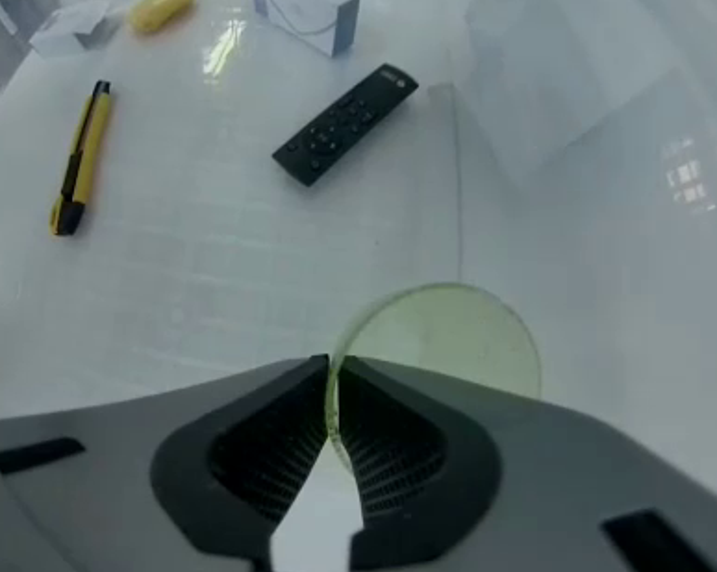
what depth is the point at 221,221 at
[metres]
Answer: 0.192
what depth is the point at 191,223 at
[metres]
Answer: 0.188
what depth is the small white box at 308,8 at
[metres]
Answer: 0.175
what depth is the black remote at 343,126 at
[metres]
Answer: 0.201
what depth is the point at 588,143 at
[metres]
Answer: 0.262
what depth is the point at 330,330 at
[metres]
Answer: 0.200
